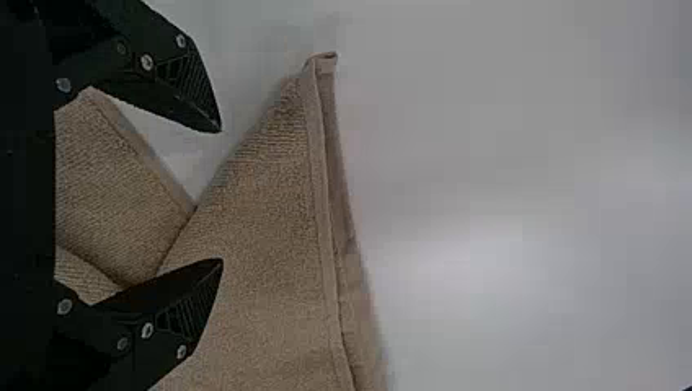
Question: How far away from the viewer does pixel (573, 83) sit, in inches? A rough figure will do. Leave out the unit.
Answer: 11

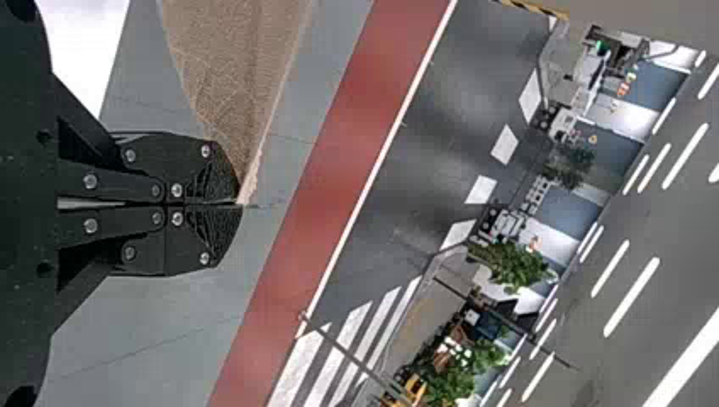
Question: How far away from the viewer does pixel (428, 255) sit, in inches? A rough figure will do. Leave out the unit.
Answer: 237

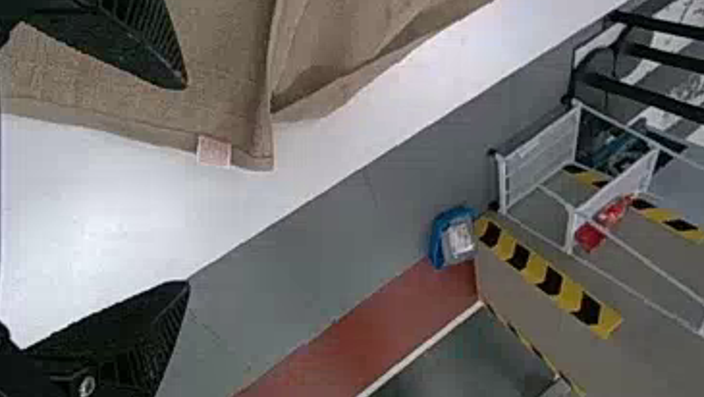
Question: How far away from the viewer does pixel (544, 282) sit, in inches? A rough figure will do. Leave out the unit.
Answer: 78

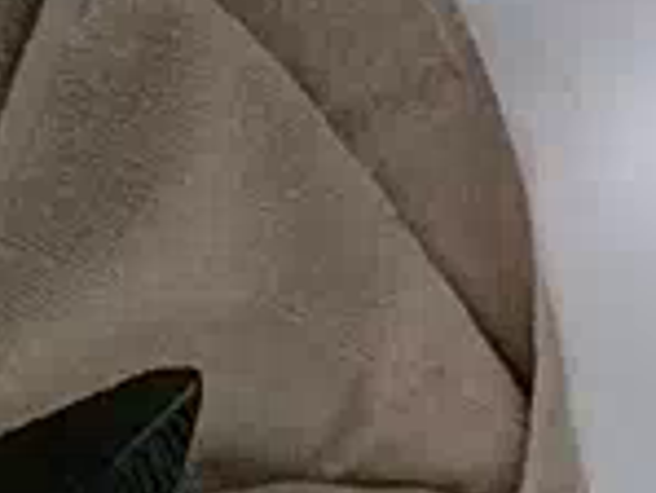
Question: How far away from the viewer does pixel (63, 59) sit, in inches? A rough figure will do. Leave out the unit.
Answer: 11

